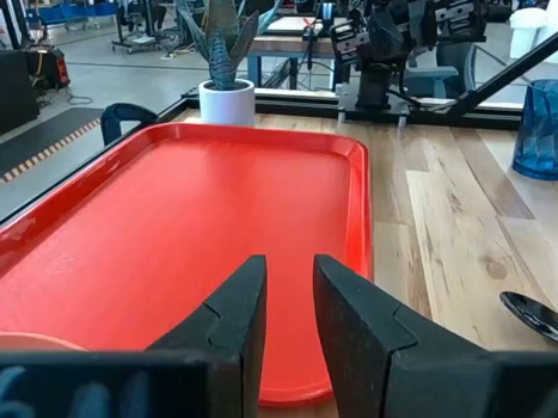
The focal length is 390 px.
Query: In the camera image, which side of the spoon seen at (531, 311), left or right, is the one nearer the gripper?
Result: left
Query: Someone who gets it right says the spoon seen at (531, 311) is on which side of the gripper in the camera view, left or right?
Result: right
